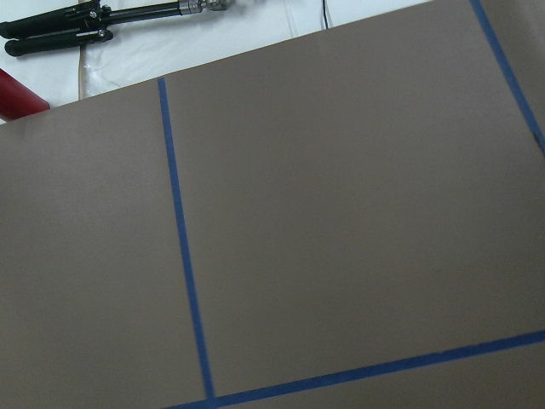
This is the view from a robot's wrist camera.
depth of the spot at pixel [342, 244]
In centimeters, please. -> 41.0 cm
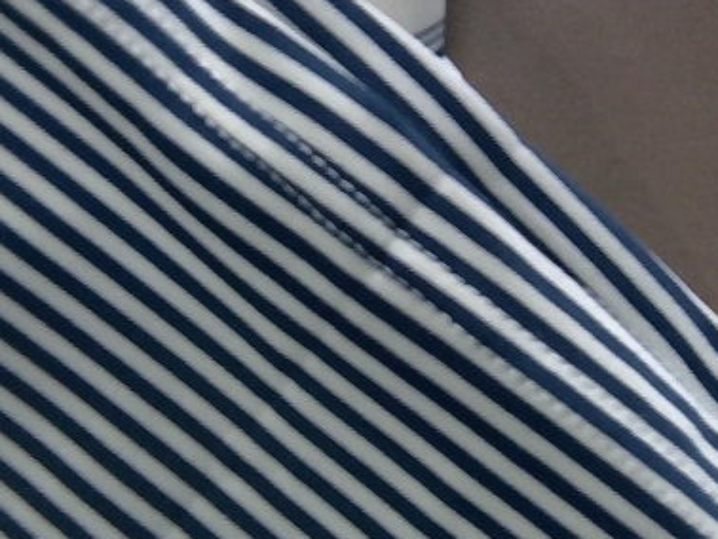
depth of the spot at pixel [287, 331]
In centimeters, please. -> 14.6 cm
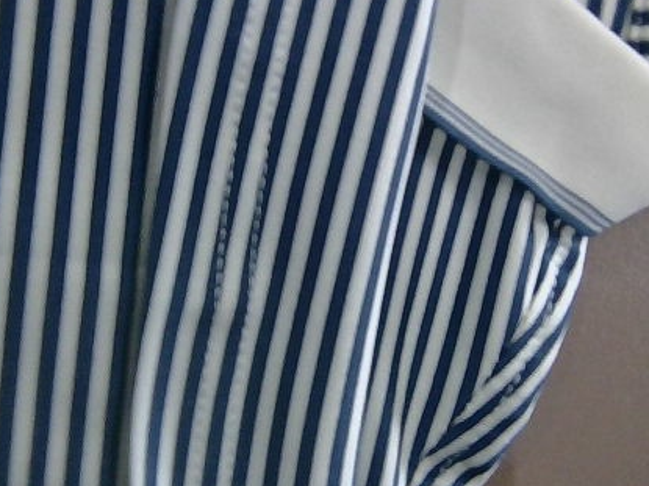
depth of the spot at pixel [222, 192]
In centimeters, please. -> 13.4 cm
